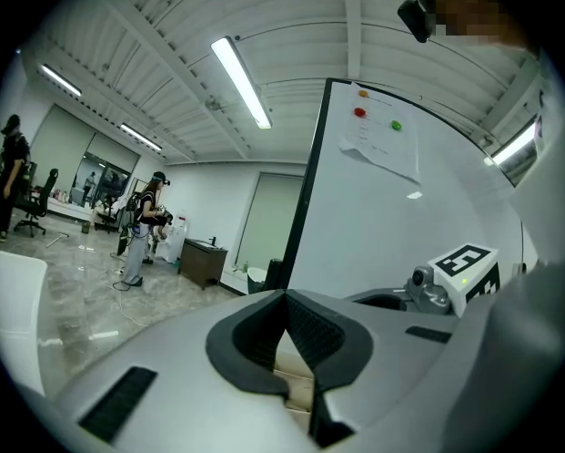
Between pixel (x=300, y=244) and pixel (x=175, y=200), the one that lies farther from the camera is pixel (x=175, y=200).
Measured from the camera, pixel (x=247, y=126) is 7 ft away.
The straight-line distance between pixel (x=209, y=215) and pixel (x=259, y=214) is 4 ft.
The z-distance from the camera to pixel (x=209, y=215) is 10 ft.
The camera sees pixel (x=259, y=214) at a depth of 9 ft.
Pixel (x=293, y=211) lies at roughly 9 ft from the camera.
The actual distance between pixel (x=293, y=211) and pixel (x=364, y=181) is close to 8 ft.
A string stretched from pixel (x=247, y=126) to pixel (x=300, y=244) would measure 9 ft.
